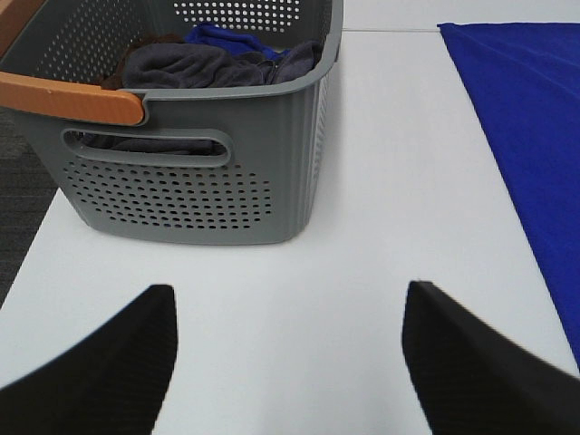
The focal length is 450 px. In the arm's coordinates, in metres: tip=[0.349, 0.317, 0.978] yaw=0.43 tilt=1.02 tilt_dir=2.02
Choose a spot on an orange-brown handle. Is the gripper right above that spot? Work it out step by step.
Orange-brown handle: pixel (72, 98)
Spot straight below the gripper: below the image
Gap right in the image ≈ -0.135 m
Gap up in the image ≈ 0.171 m
Image right, in the arm's axes = (cos(yaw), sin(yaw)) = (cos(0.43), sin(0.43)) = (0.909, 0.417)
Image up, in the arm's axes = (-sin(yaw), cos(yaw)) = (-0.417, 0.909)
Move = gap right × image right + gap up × image up = -0.135 × (0.909, 0.417) + 0.171 × (-0.417, 0.909) = (-0.194, 0.099) m
New position = tip + move = (0.349, 0.317) + (-0.194, 0.099) = (0.155, 0.416) m
Length of the move = √((-0.194)² + 0.099²) = 0.218 m
Lined up (within 0.02 m)? 0.218 ≥ 0.02, so no
